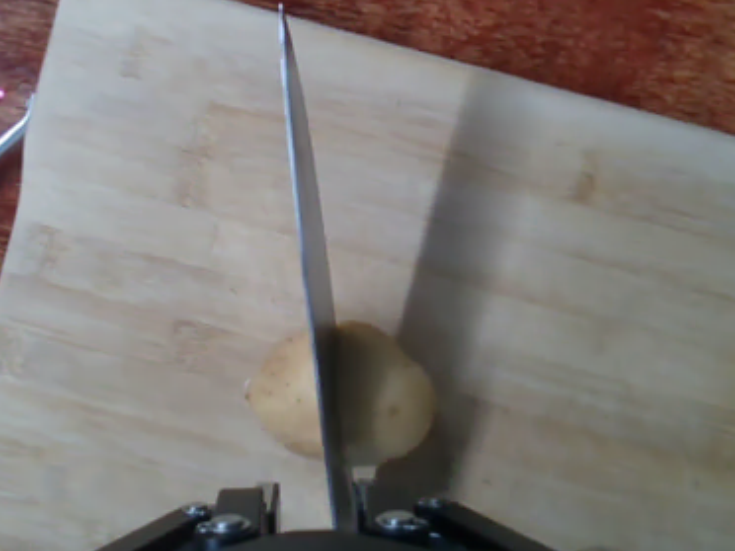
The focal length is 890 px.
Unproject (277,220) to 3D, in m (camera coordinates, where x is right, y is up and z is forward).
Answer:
(-0.033, 0.020, 0.328)

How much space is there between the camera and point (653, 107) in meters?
0.350

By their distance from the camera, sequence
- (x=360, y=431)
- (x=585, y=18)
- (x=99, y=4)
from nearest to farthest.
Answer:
(x=360, y=431), (x=99, y=4), (x=585, y=18)

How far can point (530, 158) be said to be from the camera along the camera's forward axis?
1.084 ft

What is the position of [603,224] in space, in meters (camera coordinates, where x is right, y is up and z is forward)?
(0.087, 0.019, 0.332)

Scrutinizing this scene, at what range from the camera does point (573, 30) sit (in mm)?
347

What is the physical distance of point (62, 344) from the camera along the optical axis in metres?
0.326

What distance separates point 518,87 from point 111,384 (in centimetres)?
18.5

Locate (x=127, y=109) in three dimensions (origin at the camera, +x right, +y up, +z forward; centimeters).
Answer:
(-8.8, 6.1, 32.3)

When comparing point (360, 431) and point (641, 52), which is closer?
point (360, 431)

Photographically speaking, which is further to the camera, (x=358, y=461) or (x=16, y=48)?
(x=16, y=48)

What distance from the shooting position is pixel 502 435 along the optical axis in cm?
33.4

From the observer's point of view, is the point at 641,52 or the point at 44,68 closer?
the point at 44,68

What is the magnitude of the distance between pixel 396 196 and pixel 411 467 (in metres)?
0.100

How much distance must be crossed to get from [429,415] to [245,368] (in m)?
0.072

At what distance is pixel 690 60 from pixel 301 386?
19.6 centimetres

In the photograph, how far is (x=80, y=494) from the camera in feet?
1.077

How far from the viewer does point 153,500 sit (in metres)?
0.329

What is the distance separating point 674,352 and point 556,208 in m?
0.069

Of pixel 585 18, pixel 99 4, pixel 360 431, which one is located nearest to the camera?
pixel 360 431

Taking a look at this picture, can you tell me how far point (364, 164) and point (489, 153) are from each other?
46 millimetres

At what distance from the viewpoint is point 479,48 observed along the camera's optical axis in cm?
34.6

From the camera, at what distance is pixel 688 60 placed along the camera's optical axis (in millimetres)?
349
